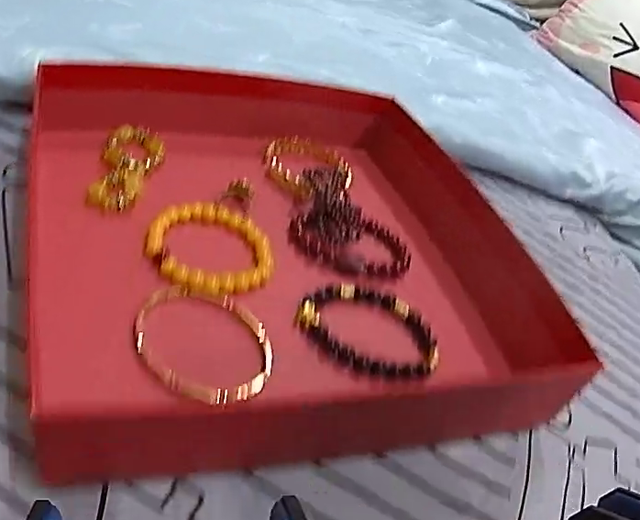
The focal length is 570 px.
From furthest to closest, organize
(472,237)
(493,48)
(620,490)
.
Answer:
(493,48) > (472,237) > (620,490)

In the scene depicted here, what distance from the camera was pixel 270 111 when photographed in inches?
14.55

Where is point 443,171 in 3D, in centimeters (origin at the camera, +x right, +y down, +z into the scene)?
(8.1, -5.8, 35.9)

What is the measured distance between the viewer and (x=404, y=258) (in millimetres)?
326

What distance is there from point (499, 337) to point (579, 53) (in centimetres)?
97.3

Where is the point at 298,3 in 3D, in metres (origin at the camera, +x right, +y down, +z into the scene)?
(-0.007, -0.284, 0.583)

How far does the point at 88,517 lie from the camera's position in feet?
0.530

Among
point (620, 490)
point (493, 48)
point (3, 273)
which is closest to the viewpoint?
point (620, 490)

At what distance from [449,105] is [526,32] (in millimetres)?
806

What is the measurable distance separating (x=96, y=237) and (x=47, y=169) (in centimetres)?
6.7

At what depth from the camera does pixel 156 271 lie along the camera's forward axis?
258mm

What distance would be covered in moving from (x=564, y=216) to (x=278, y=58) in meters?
0.285

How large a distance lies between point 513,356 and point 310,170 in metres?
0.162

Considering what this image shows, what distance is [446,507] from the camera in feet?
0.713

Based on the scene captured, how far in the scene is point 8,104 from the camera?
1.070 feet

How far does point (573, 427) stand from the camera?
0.285 meters

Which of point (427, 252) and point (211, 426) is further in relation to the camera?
point (427, 252)

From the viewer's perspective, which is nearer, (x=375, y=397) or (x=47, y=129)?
(x=375, y=397)

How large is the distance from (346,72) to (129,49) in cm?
17.6

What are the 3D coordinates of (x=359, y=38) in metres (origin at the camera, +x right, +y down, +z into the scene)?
(0.051, -0.226, 0.550)

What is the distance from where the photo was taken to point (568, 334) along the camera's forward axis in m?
0.262

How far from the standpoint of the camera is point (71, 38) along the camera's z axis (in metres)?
0.351
